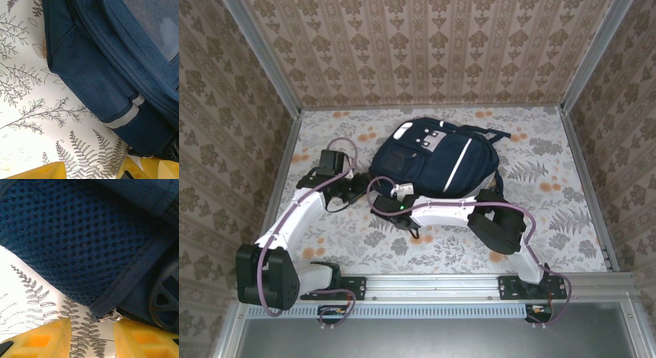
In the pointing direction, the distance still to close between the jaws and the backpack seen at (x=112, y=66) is 9.0 cm.
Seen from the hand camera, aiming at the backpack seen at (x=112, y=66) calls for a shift up.
